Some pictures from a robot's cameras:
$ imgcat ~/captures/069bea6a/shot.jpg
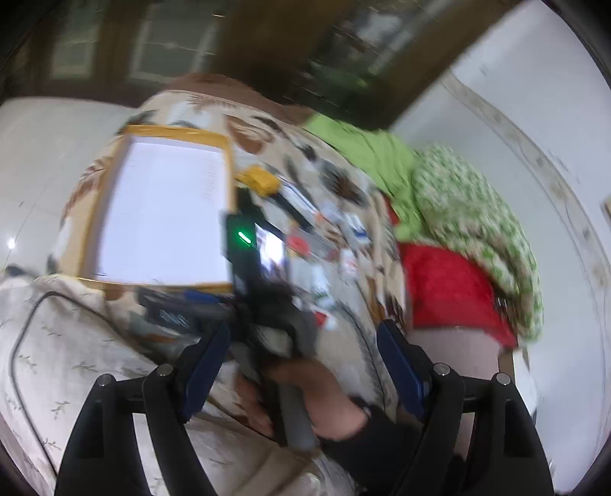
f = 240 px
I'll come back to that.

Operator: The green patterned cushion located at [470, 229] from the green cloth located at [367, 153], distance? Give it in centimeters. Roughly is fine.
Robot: 36cm
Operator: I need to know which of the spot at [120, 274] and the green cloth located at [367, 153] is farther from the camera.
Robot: the green cloth located at [367, 153]
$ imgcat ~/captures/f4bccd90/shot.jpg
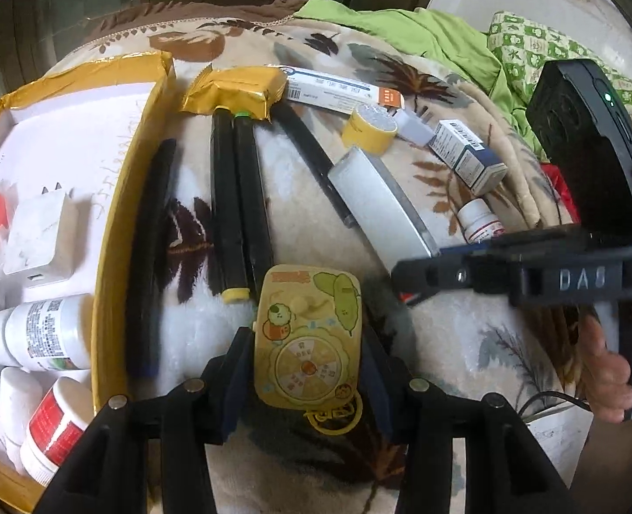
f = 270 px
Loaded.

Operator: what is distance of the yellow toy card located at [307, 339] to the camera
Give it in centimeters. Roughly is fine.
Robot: 11cm
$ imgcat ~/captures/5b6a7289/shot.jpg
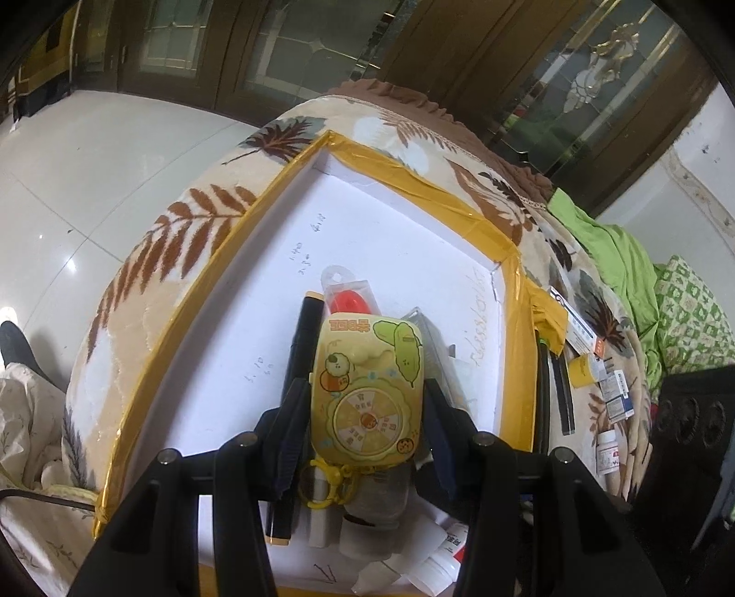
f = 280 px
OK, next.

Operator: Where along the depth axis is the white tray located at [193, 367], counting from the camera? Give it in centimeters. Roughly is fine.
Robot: 13cm
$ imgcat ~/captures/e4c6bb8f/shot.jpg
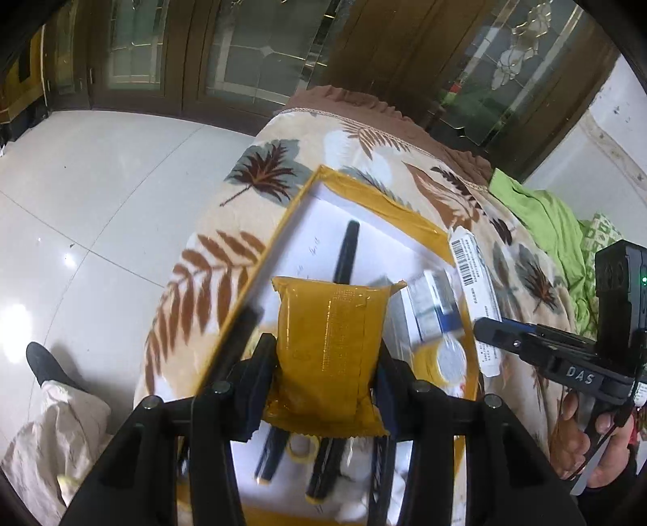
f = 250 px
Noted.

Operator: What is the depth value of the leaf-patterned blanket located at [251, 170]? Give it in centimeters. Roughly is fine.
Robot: 28cm
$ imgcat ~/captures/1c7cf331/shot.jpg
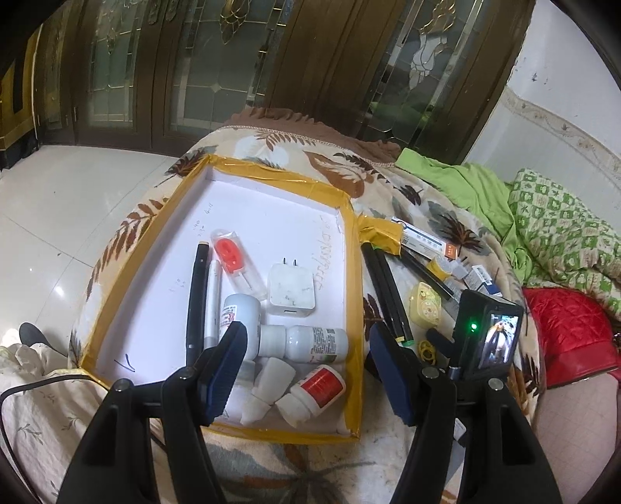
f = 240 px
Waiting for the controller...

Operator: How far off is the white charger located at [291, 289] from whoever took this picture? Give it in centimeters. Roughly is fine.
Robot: 23cm
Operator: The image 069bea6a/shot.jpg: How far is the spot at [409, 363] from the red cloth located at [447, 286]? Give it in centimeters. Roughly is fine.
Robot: 45cm
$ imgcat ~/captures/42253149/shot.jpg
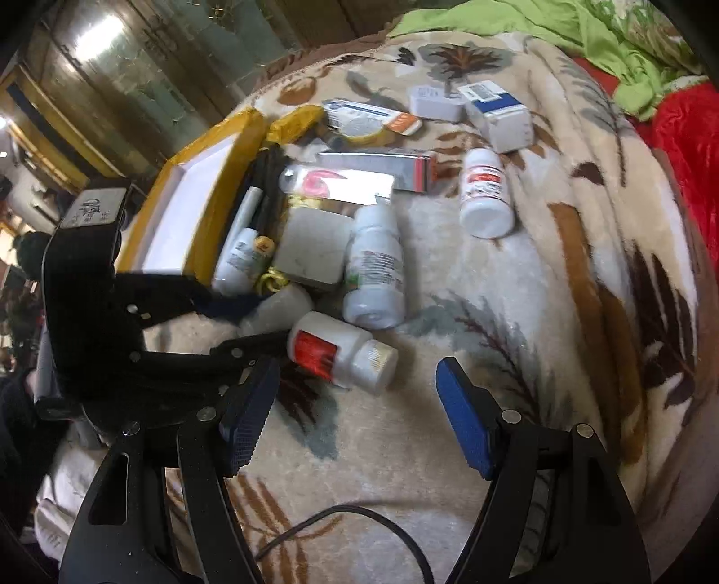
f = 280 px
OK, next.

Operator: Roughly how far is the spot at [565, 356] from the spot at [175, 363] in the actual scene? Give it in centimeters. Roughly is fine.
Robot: 21cm
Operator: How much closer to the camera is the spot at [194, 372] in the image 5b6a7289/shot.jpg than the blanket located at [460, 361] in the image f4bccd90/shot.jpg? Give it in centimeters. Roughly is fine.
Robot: 2cm
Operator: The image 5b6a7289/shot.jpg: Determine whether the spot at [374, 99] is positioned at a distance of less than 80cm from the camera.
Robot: yes
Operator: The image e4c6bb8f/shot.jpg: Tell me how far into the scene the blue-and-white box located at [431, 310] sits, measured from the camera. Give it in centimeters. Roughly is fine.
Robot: 22cm
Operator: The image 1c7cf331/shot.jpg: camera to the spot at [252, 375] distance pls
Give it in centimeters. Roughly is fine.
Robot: 17cm
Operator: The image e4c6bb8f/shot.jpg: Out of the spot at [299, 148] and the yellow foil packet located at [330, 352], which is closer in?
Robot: the yellow foil packet located at [330, 352]
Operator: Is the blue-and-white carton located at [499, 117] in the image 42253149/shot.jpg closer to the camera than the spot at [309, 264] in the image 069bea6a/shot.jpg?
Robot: yes
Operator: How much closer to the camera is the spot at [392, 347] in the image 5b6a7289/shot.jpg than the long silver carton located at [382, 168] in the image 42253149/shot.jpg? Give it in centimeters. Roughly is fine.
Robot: 8cm
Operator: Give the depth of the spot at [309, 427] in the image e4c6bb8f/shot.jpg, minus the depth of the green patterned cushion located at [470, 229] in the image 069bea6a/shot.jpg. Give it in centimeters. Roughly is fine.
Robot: -36cm
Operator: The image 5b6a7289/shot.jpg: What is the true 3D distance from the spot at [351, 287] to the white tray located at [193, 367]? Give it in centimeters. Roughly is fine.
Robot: 11cm
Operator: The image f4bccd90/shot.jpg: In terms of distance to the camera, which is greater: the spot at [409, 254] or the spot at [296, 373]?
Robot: the spot at [409, 254]
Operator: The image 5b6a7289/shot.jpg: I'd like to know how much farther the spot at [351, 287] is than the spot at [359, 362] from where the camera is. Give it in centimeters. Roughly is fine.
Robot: 8cm
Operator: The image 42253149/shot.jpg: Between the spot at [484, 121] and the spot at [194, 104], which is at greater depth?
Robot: the spot at [194, 104]
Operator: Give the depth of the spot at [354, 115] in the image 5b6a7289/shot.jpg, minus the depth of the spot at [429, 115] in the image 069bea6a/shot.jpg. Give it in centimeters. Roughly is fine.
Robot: -63cm
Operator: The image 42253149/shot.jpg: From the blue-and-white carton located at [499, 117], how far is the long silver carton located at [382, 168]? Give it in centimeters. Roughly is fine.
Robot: 10cm
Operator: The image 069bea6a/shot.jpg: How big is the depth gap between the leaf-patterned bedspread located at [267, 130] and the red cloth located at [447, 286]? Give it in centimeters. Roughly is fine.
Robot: 13cm
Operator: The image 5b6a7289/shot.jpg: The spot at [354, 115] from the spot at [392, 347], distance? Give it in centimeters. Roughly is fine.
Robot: 37cm
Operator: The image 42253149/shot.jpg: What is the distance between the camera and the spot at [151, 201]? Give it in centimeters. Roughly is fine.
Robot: 35cm
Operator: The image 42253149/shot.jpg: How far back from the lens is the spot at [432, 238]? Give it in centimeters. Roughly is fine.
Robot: 18cm
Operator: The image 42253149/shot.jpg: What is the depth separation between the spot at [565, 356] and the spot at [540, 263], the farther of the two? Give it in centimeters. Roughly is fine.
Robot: 3cm
